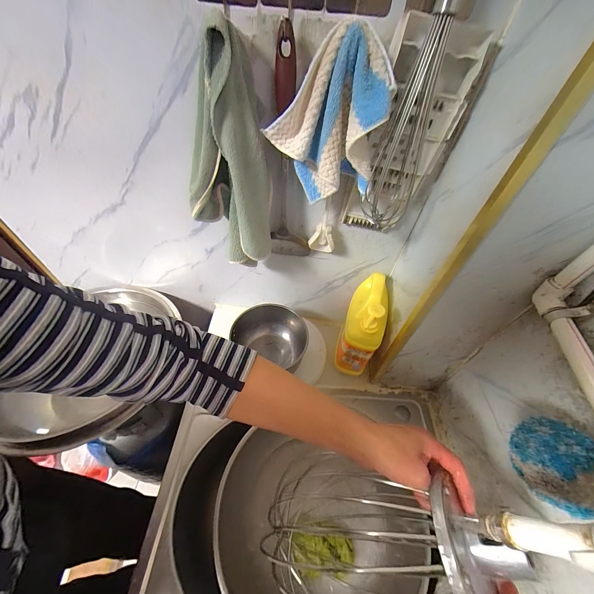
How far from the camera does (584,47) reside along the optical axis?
0.183 metres

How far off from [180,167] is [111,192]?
0.132 m

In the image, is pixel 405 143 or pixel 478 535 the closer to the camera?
pixel 478 535

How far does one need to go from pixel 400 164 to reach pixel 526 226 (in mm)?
176

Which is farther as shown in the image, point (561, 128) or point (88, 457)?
point (88, 457)

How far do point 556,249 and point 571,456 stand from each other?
0.692 feet

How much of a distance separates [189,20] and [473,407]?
2.295ft

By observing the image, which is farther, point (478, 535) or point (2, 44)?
point (2, 44)

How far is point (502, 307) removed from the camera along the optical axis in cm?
37.1

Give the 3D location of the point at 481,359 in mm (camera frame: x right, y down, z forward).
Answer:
(325, 111, 453)

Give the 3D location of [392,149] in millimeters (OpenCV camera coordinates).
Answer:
(128, -197, 345)

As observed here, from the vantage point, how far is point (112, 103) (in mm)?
379

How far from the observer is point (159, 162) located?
505 millimetres

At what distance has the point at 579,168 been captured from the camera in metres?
0.227

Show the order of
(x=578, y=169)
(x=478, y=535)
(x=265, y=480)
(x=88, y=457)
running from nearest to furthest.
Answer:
(x=578, y=169), (x=478, y=535), (x=265, y=480), (x=88, y=457)

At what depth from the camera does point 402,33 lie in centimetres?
27.8

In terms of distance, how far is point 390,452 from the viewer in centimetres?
27.3

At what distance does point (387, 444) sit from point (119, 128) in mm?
576

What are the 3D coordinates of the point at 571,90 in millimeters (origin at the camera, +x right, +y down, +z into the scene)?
(202, -152, 190)

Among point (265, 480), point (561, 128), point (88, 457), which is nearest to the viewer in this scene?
point (561, 128)

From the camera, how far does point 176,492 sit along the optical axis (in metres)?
0.468

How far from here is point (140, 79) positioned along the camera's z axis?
0.347 meters

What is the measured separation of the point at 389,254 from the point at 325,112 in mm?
282
